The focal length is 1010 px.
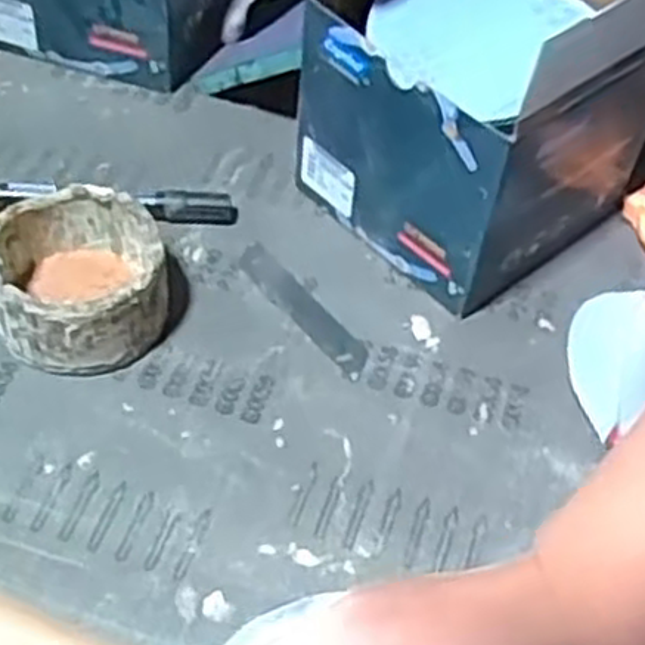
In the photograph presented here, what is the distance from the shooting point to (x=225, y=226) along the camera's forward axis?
551 mm

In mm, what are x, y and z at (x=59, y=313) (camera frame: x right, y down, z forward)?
(-115, -3, 444)

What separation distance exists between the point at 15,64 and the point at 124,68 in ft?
0.237

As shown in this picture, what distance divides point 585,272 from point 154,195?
0.762ft

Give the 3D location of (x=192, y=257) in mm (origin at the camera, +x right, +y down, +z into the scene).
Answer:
(-68, -33, 536)

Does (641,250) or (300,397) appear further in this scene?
(641,250)

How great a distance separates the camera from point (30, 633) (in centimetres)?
34.8

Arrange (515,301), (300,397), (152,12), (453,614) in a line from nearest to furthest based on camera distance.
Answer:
(453,614) → (300,397) → (515,301) → (152,12)

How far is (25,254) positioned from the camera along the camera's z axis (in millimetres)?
507

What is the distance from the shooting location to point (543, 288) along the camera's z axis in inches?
21.10

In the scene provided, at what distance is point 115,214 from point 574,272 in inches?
9.45

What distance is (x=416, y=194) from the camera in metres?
0.496

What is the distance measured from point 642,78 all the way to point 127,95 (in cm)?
29.3

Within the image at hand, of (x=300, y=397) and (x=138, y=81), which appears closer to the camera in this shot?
(x=300, y=397)

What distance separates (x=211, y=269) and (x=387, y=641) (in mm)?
296

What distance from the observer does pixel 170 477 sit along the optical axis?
44.6 cm

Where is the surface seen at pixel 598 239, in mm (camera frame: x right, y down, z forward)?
(151, -43, 568)

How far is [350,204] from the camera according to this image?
0.542m

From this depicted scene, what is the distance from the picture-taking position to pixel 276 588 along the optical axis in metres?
0.414

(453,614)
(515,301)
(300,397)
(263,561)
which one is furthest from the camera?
(515,301)

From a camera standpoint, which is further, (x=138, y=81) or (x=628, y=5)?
(x=138, y=81)

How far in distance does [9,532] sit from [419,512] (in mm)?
179

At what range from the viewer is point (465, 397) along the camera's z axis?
0.484 metres
